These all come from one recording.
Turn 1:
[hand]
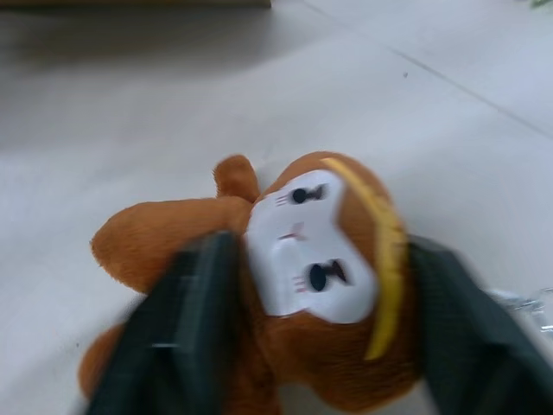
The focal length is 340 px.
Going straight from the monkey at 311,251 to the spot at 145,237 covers 4.7 cm.
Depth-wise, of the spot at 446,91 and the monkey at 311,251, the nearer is the monkey at 311,251.
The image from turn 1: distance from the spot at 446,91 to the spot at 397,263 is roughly 13.0 cm
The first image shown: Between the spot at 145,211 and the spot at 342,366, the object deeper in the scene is the spot at 145,211.
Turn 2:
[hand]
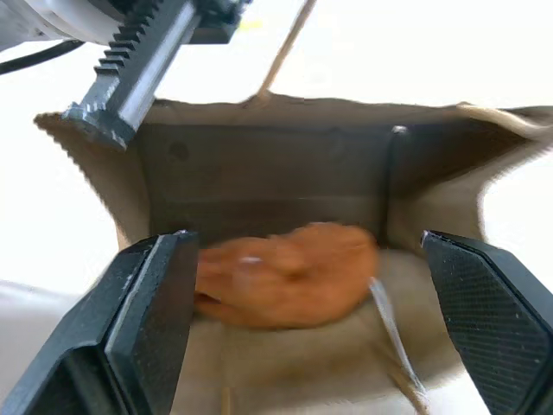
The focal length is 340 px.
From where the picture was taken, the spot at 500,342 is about 6.6 cm away.
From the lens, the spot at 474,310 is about 7.4 cm away.
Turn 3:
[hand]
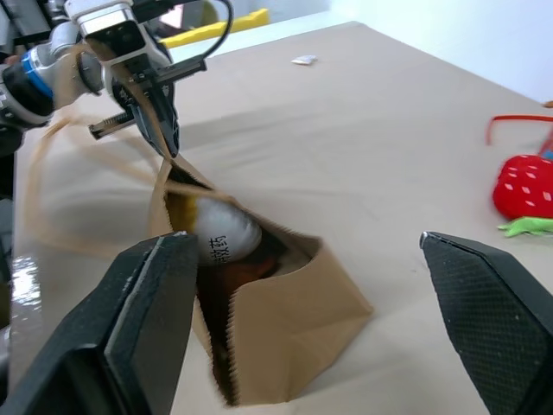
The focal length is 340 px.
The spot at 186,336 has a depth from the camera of 8.4 cm.
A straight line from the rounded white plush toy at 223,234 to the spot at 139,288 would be 19.6 cm long.
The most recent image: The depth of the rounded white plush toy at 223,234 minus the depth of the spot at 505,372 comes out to 19.3 cm.
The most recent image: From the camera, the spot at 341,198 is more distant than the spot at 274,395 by 15.4 cm.
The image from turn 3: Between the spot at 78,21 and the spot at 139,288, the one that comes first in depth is the spot at 139,288.
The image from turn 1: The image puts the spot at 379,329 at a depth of 7.6 cm.
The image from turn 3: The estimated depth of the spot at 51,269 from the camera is 32.7 cm.
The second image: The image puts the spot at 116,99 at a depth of 8.2 cm.
